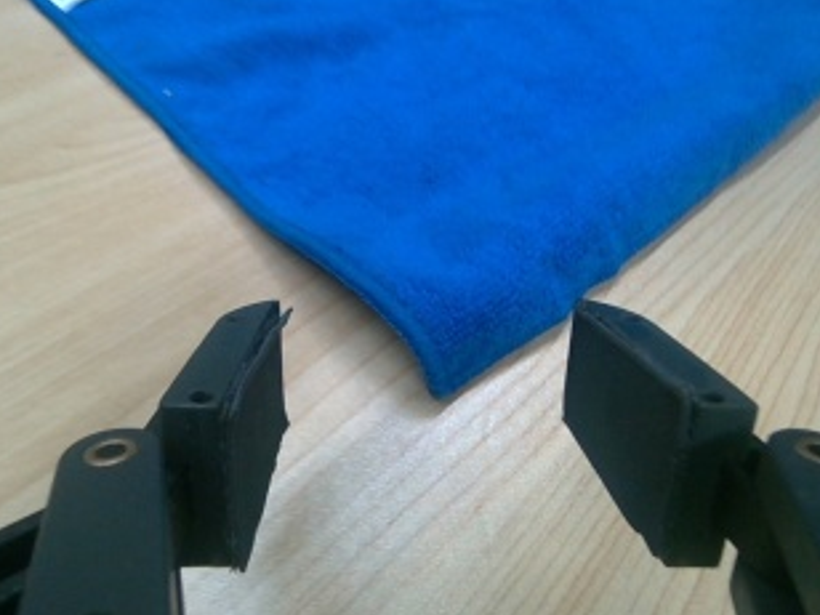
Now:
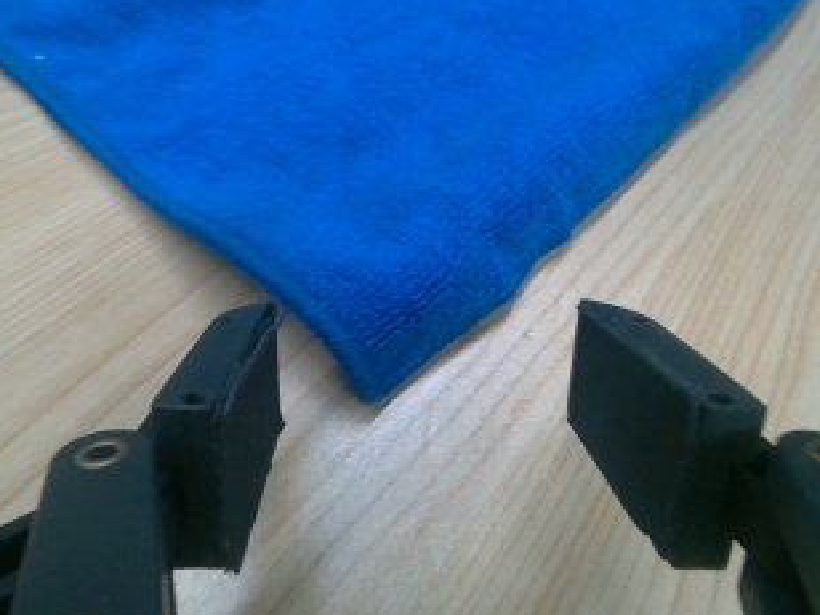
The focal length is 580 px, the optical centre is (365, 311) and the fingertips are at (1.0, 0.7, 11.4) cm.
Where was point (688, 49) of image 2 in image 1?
[730, 117]
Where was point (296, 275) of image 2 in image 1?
[387, 285]
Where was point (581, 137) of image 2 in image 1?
[632, 187]
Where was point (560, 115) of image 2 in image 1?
[614, 168]
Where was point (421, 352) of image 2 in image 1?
[485, 358]
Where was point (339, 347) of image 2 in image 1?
[420, 346]
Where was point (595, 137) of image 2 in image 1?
[644, 188]
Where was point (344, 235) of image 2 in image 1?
[426, 256]
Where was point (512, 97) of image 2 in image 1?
[572, 149]
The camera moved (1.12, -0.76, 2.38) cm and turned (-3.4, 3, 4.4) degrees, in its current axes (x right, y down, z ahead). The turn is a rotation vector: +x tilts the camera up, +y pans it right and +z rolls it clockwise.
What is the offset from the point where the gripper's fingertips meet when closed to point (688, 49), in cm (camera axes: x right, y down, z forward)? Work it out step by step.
Match in image 1: (730, 117)
Lens distortion: small
With the camera's turn undone = (730, 117) rotated by (3.4, -3, -4.4) degrees = (680, 58)
Disparity in y = 58 − 49 = 9 px, too small to triangulate
Depth by eye ≈ 17.8 cm
Right of the camera ≈ 10.0 cm
Down from the camera ≈ -8.2 cm
Offset = (right, down, depth) − fingertips = (10.0, -8.2, 17.8) − (1.0, 0.7, 11.4) = (9.0, -8.9, 6.4) cm
Between the fingers? no
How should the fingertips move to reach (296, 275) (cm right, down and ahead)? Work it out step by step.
Match in image 1: (387, 285)
Lens distortion: small
With the camera's turn undone = (387, 285) rotated by (3.4, -3, -4.4) degrees = (353, 250)
Disparity in x = 353 − 296 = 57 px
Pixels from centre = 353 − 365 = -12 px
Depth = (focal length × move right − pixels from centre × move ahead) ÷ disparity = (580 × 1.12 − (-12) × 2.38) ÷ 57 = (649.6 − (-28.56)) ÷ 57 = 678.16 ÷ 57 = 11.9 cm
Right of the camera = (x − centre x) × depth ÷ focal length = (296 − 365) × 11.9 ÷ 580 = -1.4 cm
Down from the camera = (y − centre y) × depth ÷ focal length = (275 − 311) × 11.9 ÷ 580 = -0.7 cm
Offset = (right, down, depth) − fingertips = (-1.4, -0.7, 11.9) − (1.0, 0.7, 11.4) = (-2.4, -1.4, 0.5) cm
Between the fingers? maybe
